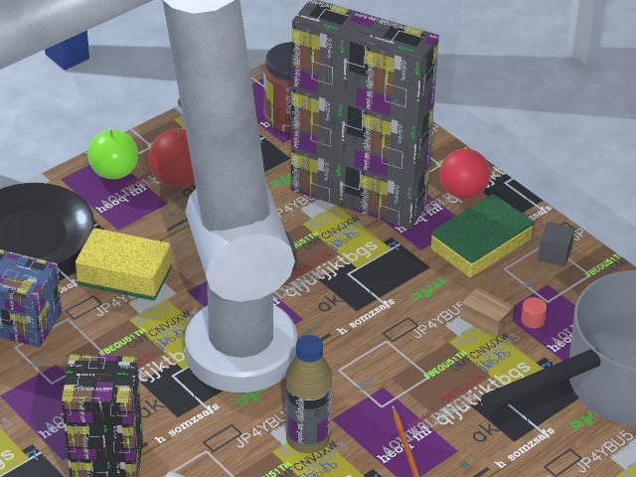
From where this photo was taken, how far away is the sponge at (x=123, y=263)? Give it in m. 2.35
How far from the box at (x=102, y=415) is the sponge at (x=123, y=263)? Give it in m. 0.33
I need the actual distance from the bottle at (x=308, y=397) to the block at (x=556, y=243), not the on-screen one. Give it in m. 0.45
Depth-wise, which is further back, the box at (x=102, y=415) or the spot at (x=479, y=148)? spot at (x=479, y=148)
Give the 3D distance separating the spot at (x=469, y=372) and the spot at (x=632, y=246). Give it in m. 1.16
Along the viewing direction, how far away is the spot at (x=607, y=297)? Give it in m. 2.30
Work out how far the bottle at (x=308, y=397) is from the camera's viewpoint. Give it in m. 2.12
